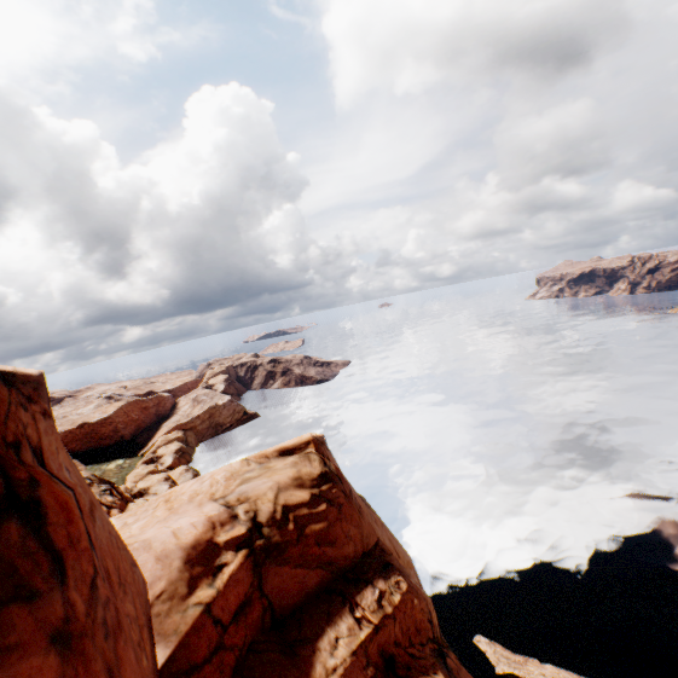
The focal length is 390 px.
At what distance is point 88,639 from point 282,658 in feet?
40.9

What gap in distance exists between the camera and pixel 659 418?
57044mm

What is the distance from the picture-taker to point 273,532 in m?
16.9

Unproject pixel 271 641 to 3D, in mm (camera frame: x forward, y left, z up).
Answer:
(14303, 2508, -11180)

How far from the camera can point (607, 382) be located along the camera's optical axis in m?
74.3

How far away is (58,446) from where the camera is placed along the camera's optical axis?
275 inches

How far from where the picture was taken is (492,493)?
47.4 m

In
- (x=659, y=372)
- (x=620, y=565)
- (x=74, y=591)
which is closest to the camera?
(x=74, y=591)

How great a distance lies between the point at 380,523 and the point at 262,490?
1217 centimetres

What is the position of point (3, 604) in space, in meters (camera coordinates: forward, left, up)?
(3.47, 3.04, -2.41)

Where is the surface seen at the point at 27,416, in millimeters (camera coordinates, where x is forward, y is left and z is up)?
(6234, 5084, -1273)

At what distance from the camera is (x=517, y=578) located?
113 feet

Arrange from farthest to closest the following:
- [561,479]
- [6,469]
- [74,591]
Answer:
1. [561,479]
2. [6,469]
3. [74,591]

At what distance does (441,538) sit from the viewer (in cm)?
4151

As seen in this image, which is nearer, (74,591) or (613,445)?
(74,591)

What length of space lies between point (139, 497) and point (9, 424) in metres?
65.0

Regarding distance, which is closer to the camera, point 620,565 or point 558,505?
point 620,565

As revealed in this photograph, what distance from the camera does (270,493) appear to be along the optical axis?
18981mm

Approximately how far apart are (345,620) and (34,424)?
46.9 feet

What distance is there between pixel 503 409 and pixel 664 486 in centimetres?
2980

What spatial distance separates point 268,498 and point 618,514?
39554mm

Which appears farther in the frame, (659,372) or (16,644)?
(659,372)

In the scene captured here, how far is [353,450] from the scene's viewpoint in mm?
67470
